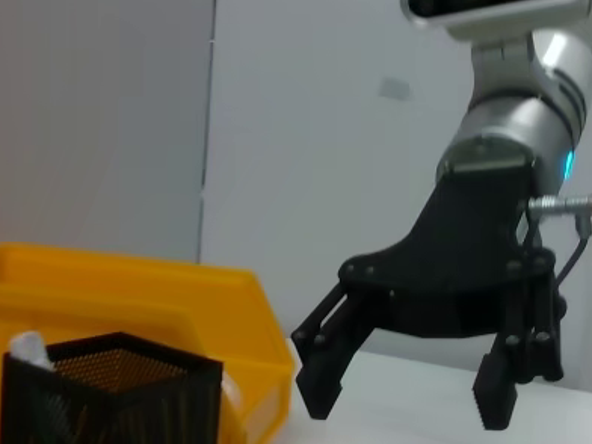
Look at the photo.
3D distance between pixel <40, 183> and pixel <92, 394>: 38.4 cm
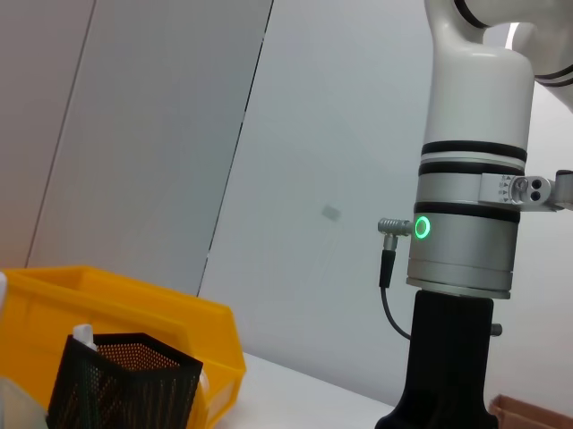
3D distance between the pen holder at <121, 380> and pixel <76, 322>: 15.7 cm
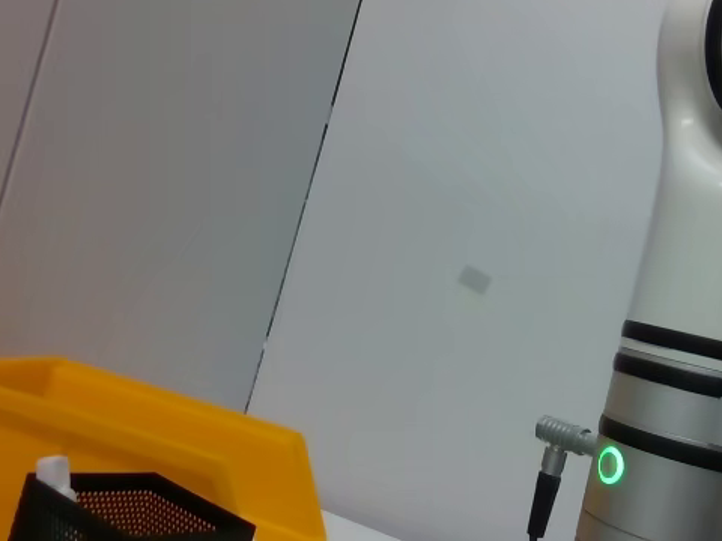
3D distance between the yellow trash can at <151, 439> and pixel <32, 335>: 22.2 cm
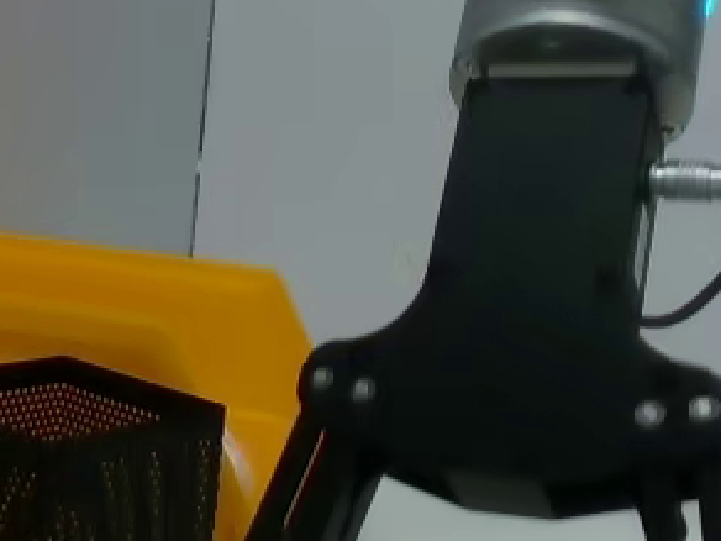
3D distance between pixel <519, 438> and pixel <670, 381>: 3.2 cm
